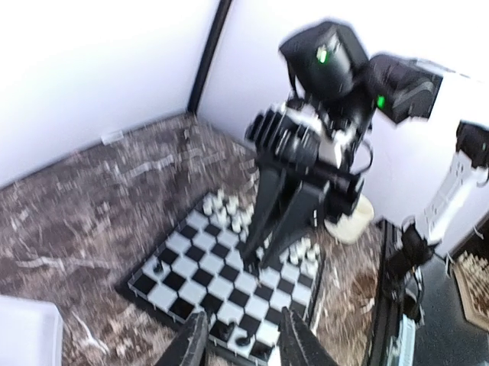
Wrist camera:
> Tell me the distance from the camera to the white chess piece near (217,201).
20.3 inches
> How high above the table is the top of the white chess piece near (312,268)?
0.7 inches
